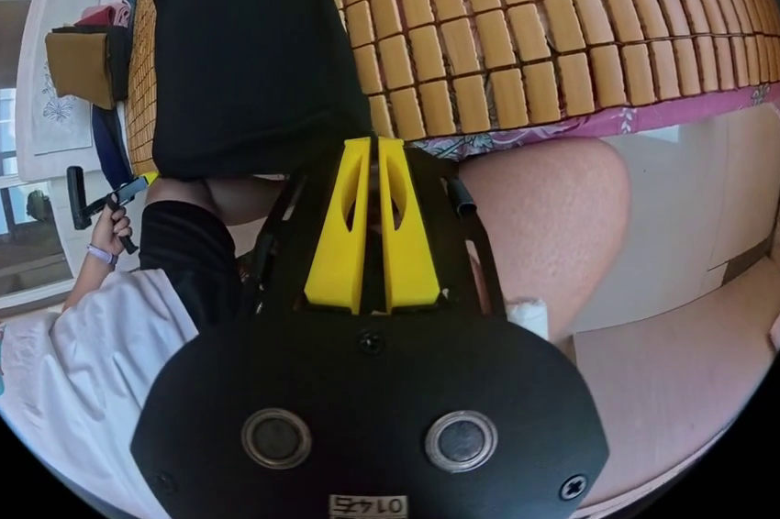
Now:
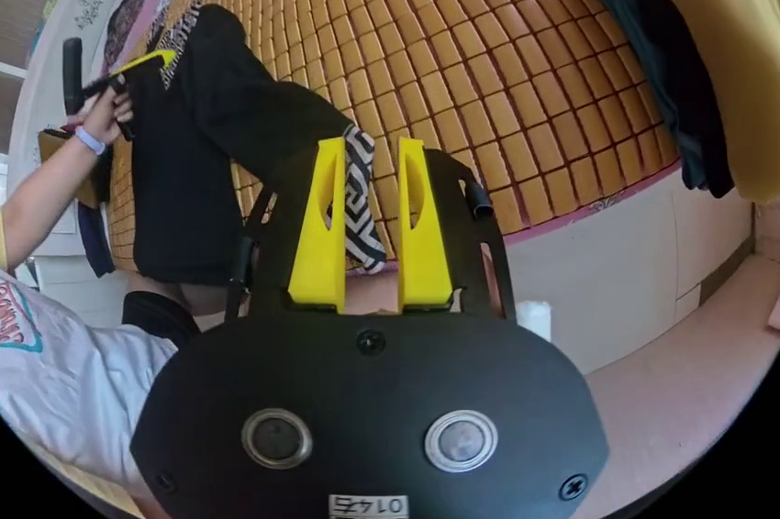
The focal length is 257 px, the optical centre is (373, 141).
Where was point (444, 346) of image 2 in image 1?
on the gripper
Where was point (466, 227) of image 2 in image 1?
on the gripper
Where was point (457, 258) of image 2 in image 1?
on the gripper
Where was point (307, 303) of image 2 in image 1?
on the gripper
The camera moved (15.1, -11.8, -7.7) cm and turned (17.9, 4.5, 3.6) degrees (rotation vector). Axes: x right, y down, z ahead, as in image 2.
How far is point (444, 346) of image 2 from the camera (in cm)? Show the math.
In image 1: it moves with the camera, so can't triangulate
Depth by eye ≈ 4.2 cm
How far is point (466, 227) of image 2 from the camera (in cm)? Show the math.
In image 1: it moves with the camera, so can't triangulate
Depth by eye ≈ 7.4 cm
